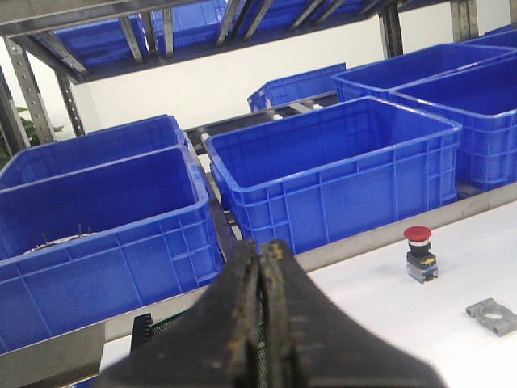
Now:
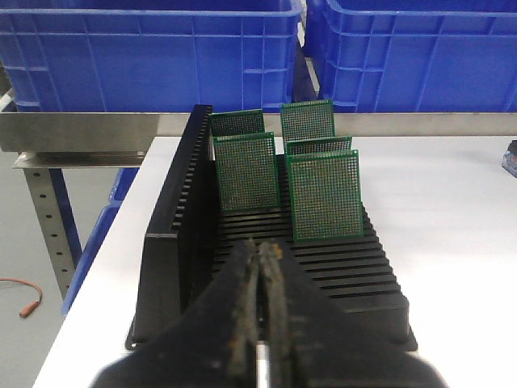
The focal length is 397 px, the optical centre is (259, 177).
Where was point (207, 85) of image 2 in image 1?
[143, 281]
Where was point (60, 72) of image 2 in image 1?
[1, 316]
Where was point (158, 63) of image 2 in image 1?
[93, 278]
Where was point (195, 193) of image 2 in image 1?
out of view
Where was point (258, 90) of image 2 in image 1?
[189, 269]
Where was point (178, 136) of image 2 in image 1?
[128, 334]
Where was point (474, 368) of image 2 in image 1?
out of view
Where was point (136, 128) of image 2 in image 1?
[84, 342]
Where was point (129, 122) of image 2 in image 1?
[76, 338]
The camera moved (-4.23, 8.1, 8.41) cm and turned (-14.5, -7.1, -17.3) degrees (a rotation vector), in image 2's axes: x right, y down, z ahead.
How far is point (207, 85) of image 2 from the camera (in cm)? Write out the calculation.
Match in image 1: (143, 281)
Lens distortion: small
Without the rotation = (143, 281) rotated by (14.5, 7.1, 17.3) degrees = (187, 148)
Parallax in y = 148 − 85 = 63 px
Pixels from centre = 148 − 177 = -29 px
Depth = (focal length × move down − pixels from centre × move ahead) ÷ parallax = (397 × 8.1 − (-29) × 8.41) ÷ 63 = (3215.7 − (-243.89)) ÷ 63 = 3459.59 ÷ 63 = 54.9 cm
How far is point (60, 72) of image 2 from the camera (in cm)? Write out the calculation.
Match in image 1: (1, 316)
Lens distortion: small
Without the rotation = (1, 316) rotated by (14.5, 7.1, 17.3) degrees = (60, 139)
Parallax in y = 139 − 72 = 67 px
Pixels from centre = 139 − 177 = -38 px
Depth = (focal length × move down − pixels from centre × move ahead) ÷ parallax = (397 × 8.1 − (-38) × 8.41) ÷ 67 = (3215.7 − (-319.58)) ÷ 67 = 3535.28 ÷ 67 = 52.8 cm
